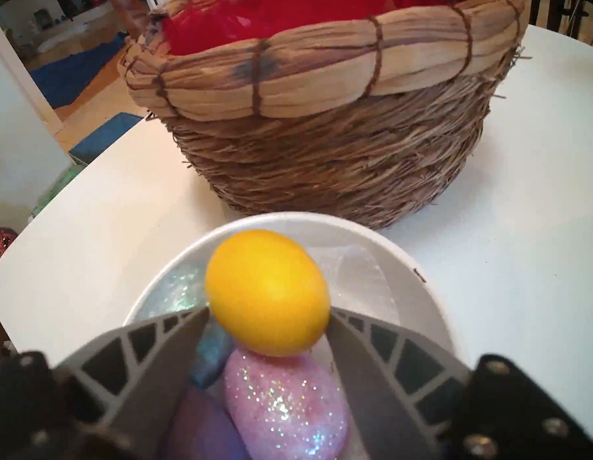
| distance from camera to the bowl at (429, 305) | 122 millimeters |
| the basket at (325, 152) distance from lens | 140 millimeters |
| the pink glittery egg at (286, 410) distance from viewpoint | 101 millimeters |
| the yellow egg at (267, 292) or the spot at pixel (62, 309) in front | The yellow egg at (267, 292) |
| the spot at pixel (539, 181) observed depth | 213 millimeters |
